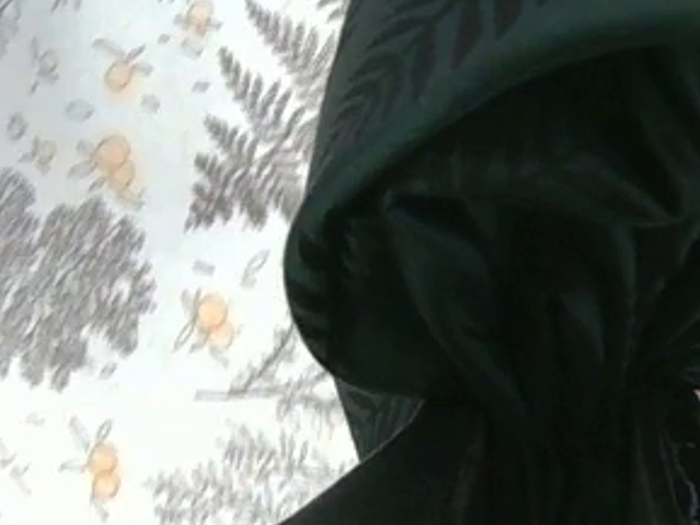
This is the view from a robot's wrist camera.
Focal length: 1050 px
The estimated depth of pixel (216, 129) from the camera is 0.330 m.
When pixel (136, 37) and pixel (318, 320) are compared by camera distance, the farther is pixel (136, 37).
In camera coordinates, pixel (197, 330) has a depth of 0.335 m.
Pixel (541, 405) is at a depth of 0.108 m.
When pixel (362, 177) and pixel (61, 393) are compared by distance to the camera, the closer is pixel (362, 177).
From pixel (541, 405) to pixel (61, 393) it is 0.273 m.
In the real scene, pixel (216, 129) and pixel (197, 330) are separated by 0.061 m, point to point.
